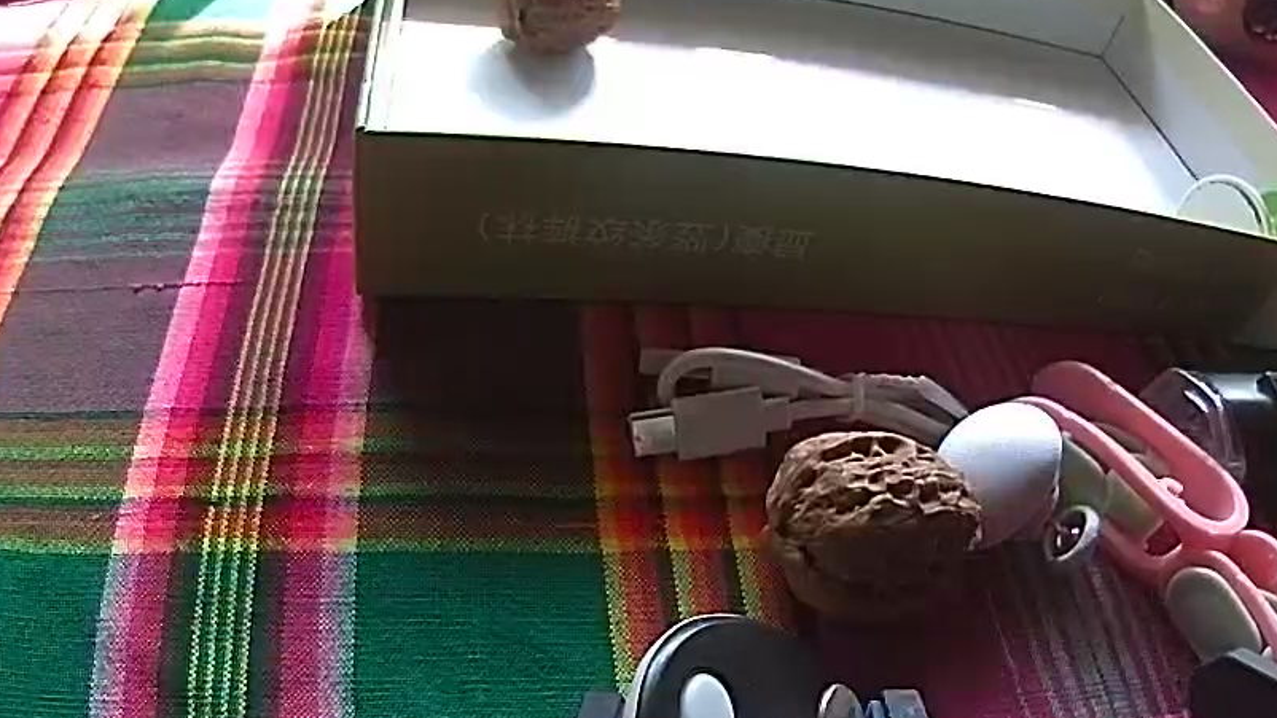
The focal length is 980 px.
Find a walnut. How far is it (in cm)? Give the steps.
Pixel: (874, 522)
Opposite edges: (770, 529), (980, 518)
Size in the image = √((980 - 770)² + (529 - 518)²) = 210 px
True size ≈ 3.0 cm
Depth = focal length · true size / size in the image = 980 · 3.0 / 210 = 14.0 cm
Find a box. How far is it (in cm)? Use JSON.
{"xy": [839, 107], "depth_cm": 24.2}
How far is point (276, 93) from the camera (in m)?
0.197
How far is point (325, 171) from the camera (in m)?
0.183
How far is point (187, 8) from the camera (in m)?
0.212
